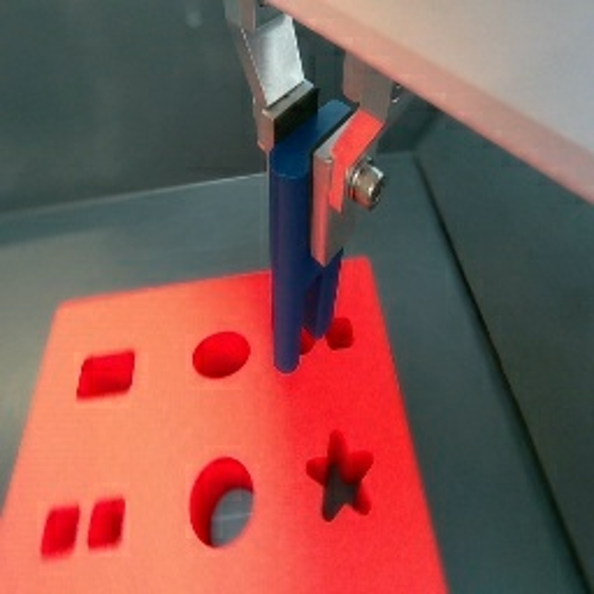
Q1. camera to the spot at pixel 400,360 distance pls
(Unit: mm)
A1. About 283 mm.

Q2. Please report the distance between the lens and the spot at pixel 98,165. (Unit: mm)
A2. About 365 mm.

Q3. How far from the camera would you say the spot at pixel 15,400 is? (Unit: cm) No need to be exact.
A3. About 28 cm.

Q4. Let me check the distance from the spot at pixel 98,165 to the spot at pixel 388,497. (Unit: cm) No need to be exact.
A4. About 35 cm.

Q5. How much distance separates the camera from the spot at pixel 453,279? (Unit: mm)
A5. About 317 mm.

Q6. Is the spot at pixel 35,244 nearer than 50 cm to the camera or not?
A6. Yes.

